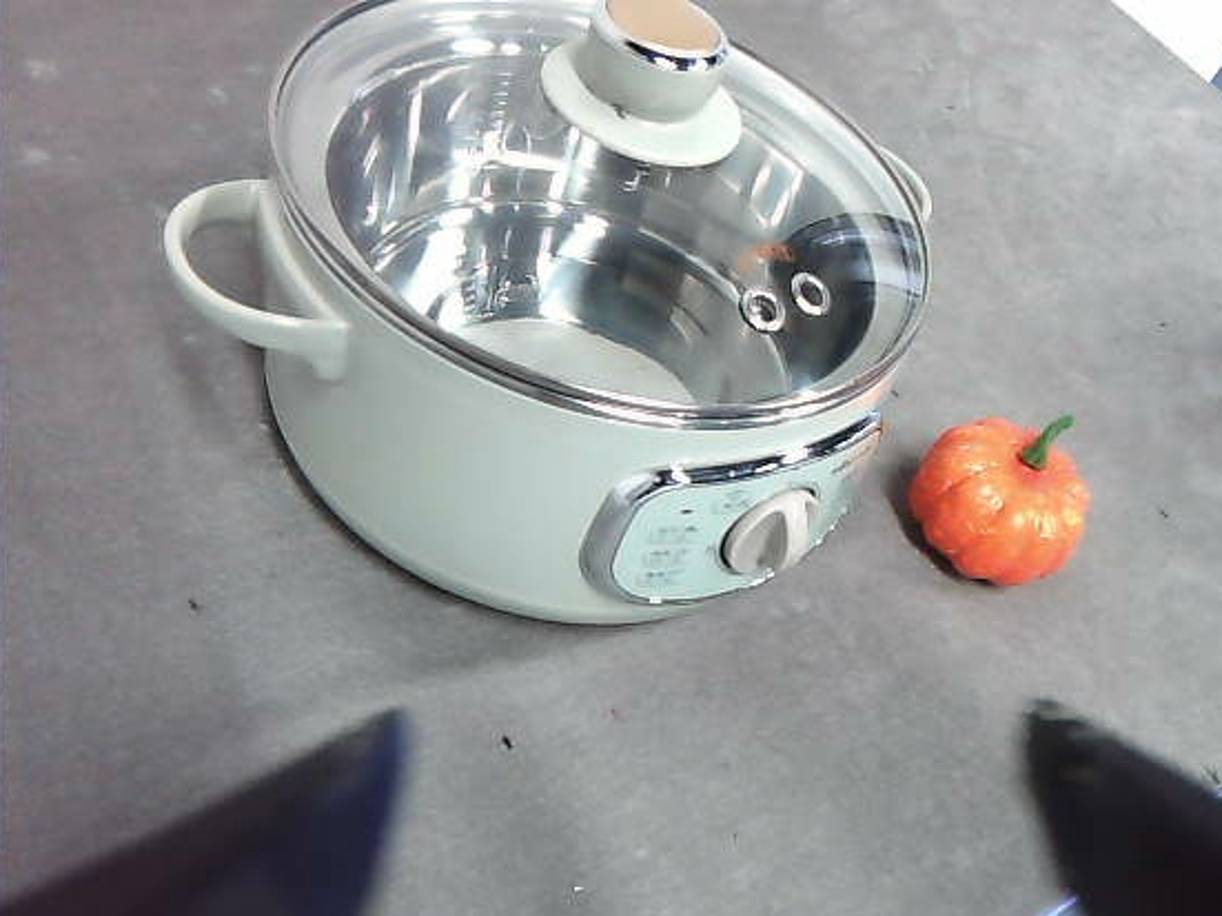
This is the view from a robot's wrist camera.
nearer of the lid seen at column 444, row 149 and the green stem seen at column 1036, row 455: the lid
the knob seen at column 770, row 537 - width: 1.4 inches
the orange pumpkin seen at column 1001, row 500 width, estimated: 3.1 inches
